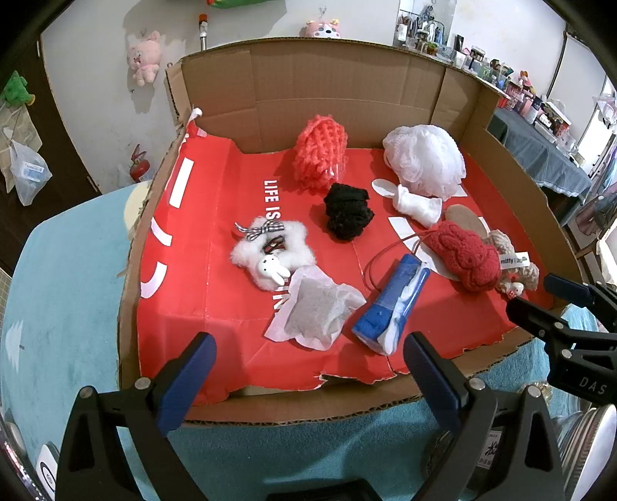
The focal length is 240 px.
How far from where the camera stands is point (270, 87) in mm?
184

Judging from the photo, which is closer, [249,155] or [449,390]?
[449,390]

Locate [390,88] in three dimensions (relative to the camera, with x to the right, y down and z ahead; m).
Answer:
(0.090, -0.197, 0.194)

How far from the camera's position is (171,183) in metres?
0.157

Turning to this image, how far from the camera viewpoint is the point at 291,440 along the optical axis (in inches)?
4.75

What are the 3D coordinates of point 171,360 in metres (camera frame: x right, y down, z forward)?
(-0.055, 0.037, 0.077)

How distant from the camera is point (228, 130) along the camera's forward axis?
0.218 m

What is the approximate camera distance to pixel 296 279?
16.1 centimetres

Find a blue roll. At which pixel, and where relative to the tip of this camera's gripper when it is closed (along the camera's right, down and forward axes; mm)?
(389, 308), offset (52, -9, 13)

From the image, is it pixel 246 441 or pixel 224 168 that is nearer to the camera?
pixel 246 441

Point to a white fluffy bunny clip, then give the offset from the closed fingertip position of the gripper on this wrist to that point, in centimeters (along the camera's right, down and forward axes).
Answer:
(273, 254), offset (-2.5, -4.4, 3.6)

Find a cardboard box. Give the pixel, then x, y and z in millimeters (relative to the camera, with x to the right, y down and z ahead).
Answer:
(336,96), at (29, -181, 203)

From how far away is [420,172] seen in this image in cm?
19.8

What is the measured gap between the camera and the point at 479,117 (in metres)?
0.203

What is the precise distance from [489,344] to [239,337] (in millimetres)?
186

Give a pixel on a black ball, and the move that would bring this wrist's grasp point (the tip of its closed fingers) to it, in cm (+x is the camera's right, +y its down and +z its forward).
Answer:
[347, 216], offset (2.9, -7.4, 4.5)

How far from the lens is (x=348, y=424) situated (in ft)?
0.416

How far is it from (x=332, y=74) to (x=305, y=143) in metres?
0.089

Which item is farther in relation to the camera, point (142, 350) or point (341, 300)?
point (341, 300)

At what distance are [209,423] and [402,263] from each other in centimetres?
16.3

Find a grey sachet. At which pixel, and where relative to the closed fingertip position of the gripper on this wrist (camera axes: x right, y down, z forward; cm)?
[316,312], offset (0.5, -0.7, 1.5)

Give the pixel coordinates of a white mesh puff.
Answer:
(424, 162)

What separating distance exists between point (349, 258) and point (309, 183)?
8.4cm
